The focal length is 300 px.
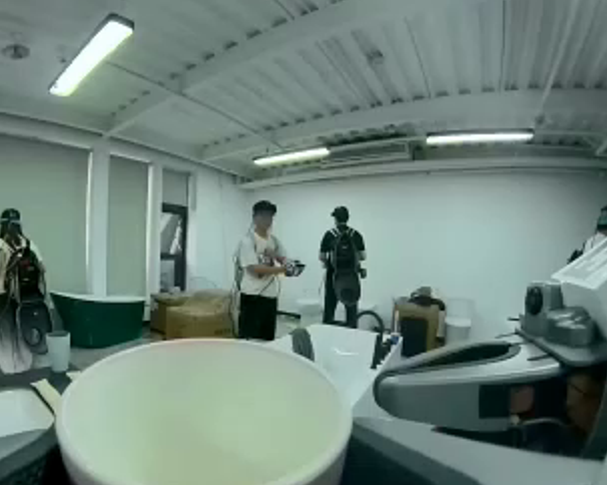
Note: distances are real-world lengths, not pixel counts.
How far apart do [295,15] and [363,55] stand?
2.409 ft

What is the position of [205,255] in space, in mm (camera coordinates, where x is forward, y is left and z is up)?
(4992, 1648, -205)

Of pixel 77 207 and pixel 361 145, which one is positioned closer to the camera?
pixel 77 207

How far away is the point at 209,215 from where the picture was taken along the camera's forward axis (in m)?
5.095

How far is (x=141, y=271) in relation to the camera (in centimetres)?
390.7

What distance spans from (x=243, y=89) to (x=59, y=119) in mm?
2074

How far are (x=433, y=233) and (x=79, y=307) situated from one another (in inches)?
184.79

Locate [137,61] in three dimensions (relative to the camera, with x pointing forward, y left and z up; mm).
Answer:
(2193, 1304, 1644)

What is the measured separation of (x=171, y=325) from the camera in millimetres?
3141

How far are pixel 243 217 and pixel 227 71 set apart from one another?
3849 mm

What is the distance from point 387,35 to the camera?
7.250ft

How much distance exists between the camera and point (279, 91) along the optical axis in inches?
120.52

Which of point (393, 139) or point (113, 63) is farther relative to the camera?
point (393, 139)

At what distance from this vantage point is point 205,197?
5015 millimetres

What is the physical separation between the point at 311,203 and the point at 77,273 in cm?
384.5

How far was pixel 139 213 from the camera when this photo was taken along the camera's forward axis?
3.884 meters

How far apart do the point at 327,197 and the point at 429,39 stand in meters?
3.171

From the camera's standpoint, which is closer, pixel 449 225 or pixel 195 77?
pixel 195 77

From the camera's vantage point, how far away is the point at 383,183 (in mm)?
4867

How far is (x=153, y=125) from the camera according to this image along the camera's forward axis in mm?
3544

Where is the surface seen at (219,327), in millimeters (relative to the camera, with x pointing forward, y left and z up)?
(3247, 917, -967)

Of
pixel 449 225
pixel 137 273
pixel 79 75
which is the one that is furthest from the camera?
pixel 449 225

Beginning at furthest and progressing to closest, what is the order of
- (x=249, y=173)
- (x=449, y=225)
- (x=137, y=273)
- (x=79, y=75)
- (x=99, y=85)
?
(x=249, y=173)
(x=449, y=225)
(x=137, y=273)
(x=99, y=85)
(x=79, y=75)
